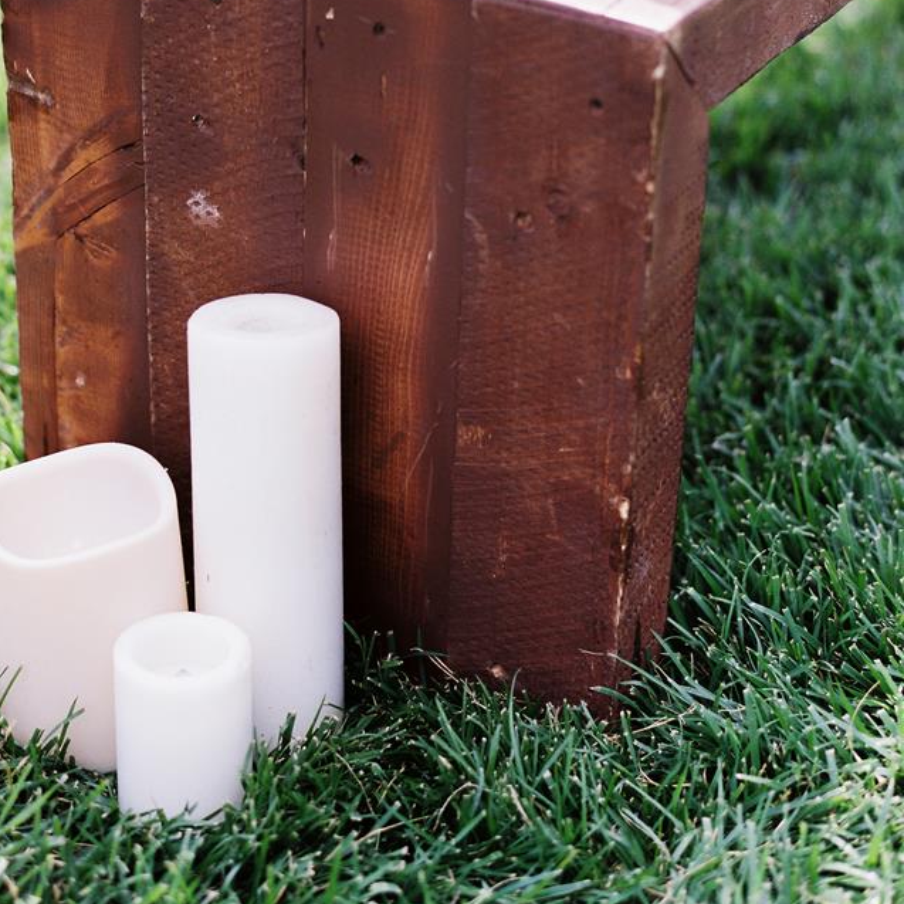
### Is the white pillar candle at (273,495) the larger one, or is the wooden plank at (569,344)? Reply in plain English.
The larger object between the white pillar candle at (273,495) and the wooden plank at (569,344) turns out to be the wooden plank.

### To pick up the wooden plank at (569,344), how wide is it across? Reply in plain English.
The wooden plank at (569,344) measures 12 centimetres across.

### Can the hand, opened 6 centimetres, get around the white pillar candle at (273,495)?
no

